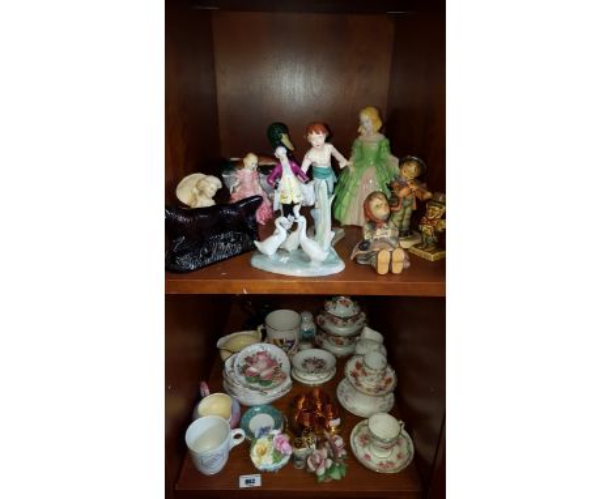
The figurine of woman in green dress seen at (364, 170) vs the small child figurine seen at (379, 238): is the first one nearer the camera? Format: JSON -> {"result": false}
In this image, which is closer: the tiny figurine of animal seen at (209, 233) or point (276, 33)? Format: JSON -> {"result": "tiny figurine of animal seen at (209, 233)"}
Tell me if the gold and brown figurine seen at (407, 197) is nearer to the camera than 500 millimeters. Format: JSON -> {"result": false}
Give me the range from the camera to point (268, 331). (in mm) Format: JSON -> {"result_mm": 1314}
Does point (311, 269) fall at a range of less than 1000 millimeters from the camera? Format: JSON -> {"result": true}
